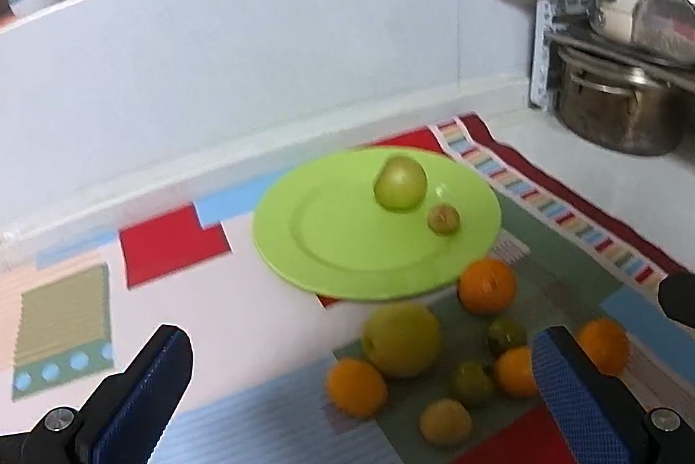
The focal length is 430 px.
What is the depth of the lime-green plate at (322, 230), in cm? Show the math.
Physical span ≈ 21.7 cm
Edges: (253, 223), (500, 223)
Span in the image = 500 − 253 = 247 px
Distance = focal length × physical span ÷ span in the image = 430 × 21.7 ÷ 247 = 37.8 cm
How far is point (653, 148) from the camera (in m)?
0.46
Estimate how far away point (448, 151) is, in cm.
49.5
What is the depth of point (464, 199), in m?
0.40
